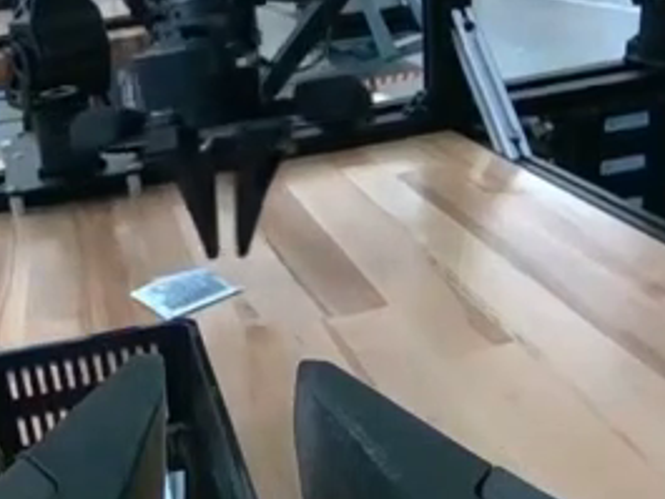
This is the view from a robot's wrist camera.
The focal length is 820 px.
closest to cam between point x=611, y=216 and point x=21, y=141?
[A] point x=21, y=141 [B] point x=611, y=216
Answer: [B] point x=611, y=216
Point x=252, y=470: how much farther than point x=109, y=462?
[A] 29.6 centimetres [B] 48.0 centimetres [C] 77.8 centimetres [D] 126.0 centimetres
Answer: [A] 29.6 centimetres
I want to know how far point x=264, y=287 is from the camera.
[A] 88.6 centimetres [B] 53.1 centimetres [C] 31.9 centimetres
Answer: [B] 53.1 centimetres
